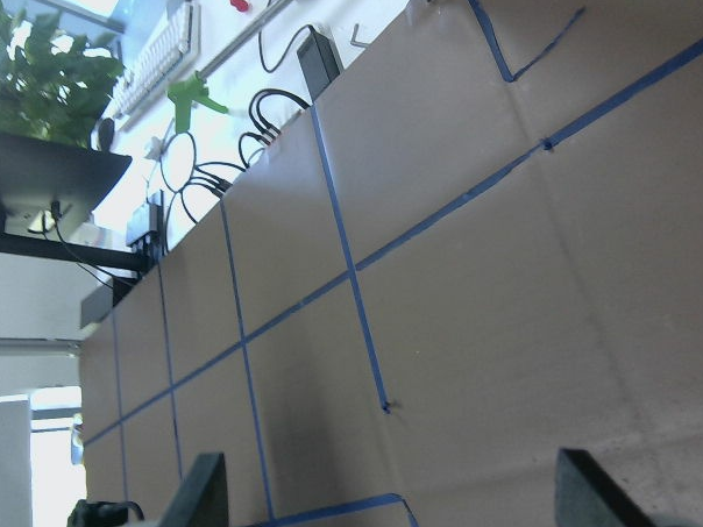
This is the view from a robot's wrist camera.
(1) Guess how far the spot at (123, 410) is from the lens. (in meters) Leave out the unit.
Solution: 1.069
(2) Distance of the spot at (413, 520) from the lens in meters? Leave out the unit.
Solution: 0.518
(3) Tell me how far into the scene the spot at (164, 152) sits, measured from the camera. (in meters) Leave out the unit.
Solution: 1.210
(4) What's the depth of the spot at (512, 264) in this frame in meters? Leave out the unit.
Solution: 0.467
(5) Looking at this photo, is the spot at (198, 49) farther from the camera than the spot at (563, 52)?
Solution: yes
